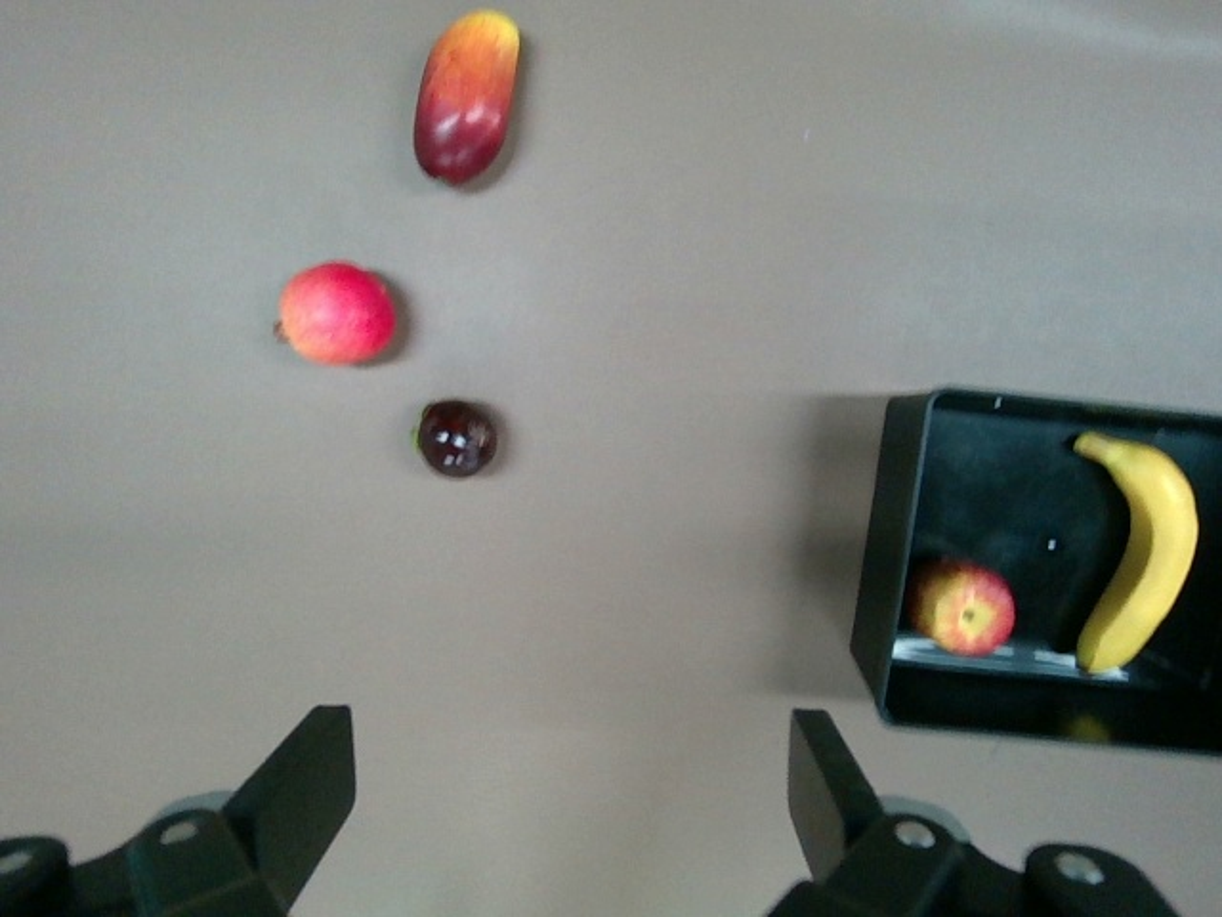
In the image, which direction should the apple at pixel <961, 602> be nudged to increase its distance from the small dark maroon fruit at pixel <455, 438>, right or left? right
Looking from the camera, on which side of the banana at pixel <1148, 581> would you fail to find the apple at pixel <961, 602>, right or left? right
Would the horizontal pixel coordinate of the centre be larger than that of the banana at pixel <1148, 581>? no
